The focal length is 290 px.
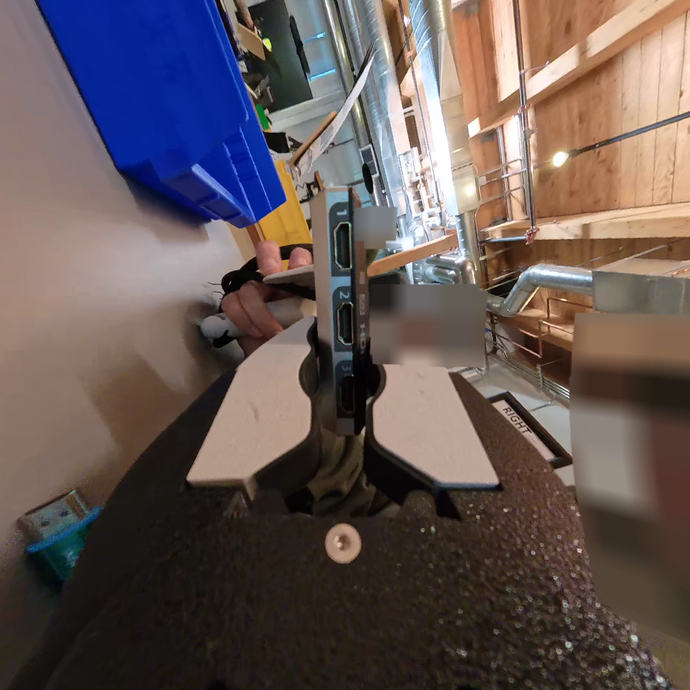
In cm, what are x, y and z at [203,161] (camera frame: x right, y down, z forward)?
(-18.2, -23.6, 37.2)

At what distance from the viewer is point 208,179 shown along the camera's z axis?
0.241 metres

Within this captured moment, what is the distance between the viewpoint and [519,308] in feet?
10.854

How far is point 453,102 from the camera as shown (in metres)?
3.128

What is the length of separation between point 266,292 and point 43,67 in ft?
0.595

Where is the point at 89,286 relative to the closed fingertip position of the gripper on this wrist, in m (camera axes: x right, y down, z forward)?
(-0.130, -0.019, 0.005)

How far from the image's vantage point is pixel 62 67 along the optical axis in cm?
18.9

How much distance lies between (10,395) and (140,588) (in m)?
0.102

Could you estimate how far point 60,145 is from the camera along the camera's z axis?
16.3 centimetres

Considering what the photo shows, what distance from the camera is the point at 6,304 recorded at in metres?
0.107

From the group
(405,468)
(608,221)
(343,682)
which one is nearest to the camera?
(343,682)

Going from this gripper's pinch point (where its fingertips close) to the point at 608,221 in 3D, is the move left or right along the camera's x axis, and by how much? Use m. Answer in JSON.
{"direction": "right", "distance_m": 2.147}

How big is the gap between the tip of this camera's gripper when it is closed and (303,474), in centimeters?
8.4

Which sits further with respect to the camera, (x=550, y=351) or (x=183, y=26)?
(x=550, y=351)

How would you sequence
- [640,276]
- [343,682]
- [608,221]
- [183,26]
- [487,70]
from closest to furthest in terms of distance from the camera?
1. [343,682]
2. [183,26]
3. [640,276]
4. [608,221]
5. [487,70]

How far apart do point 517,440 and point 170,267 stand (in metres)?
0.262

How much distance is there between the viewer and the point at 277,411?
3.09 inches

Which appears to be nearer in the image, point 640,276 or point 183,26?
point 183,26

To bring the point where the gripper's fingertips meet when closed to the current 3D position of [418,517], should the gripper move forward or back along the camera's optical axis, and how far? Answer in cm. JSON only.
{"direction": "back", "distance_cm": 8.7}

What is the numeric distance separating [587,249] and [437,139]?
6.774 ft

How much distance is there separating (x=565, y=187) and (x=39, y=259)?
411.0 centimetres

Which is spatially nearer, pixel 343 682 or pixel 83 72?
pixel 343 682

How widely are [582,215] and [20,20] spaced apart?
382.1 cm

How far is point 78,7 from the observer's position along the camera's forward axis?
0.604ft

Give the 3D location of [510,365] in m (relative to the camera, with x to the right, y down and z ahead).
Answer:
(2.429, 0.303, 4.239)

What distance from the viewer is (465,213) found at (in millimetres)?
3620

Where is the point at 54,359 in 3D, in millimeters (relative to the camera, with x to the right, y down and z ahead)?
(-118, 6, 118)
